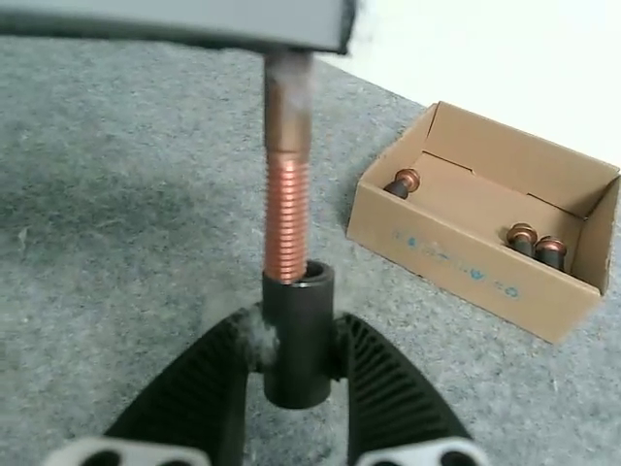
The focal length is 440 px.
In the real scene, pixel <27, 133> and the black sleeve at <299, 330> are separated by thirty-five centimetres, point to point.
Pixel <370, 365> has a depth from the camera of ten centimetres.
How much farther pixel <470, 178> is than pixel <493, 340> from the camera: twelve centimetres.
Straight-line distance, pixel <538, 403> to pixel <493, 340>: four centimetres.
